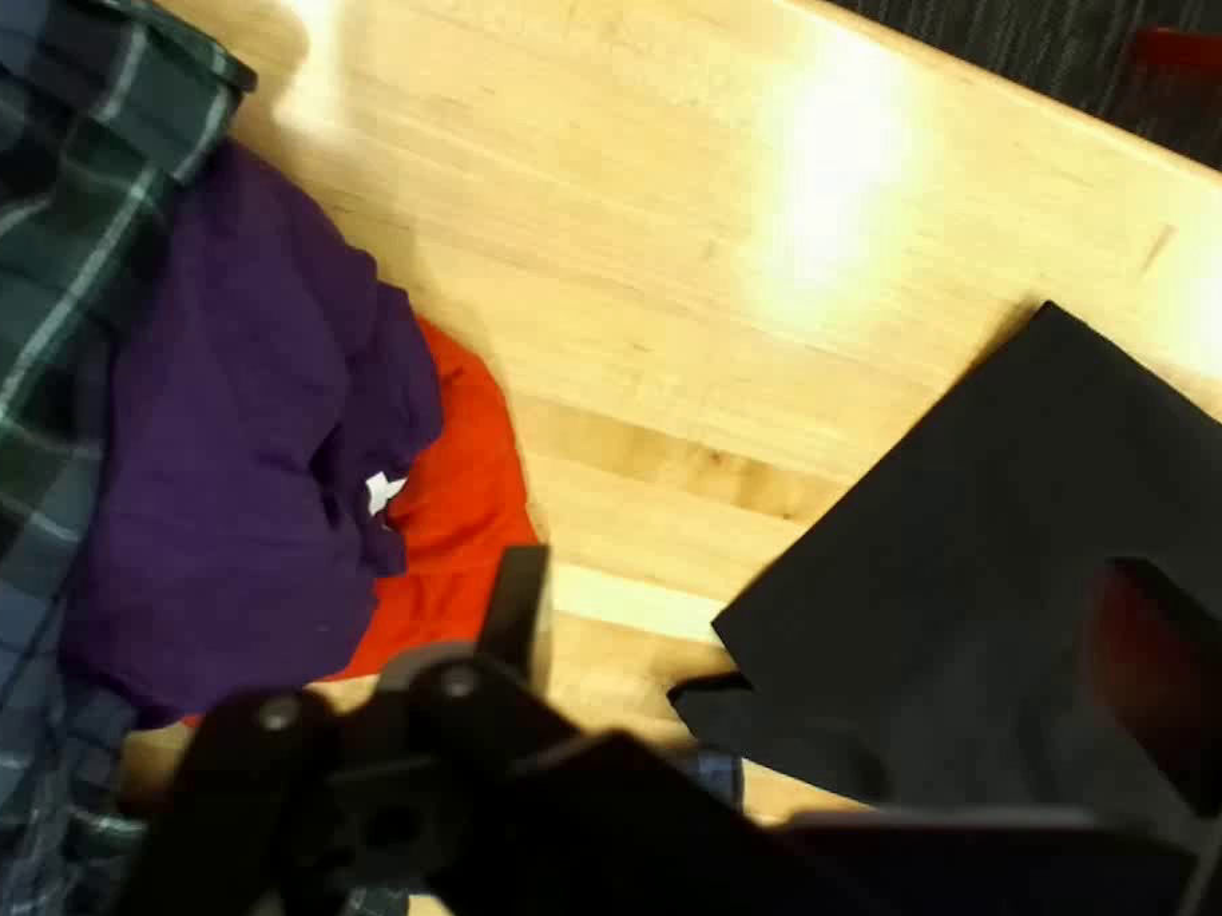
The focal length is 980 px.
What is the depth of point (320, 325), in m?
0.312
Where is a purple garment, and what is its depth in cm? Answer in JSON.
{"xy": [273, 379], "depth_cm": 30.9}
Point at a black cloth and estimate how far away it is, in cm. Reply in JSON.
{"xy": [908, 697], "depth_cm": 49.1}
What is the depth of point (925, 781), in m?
0.495
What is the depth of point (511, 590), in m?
0.138
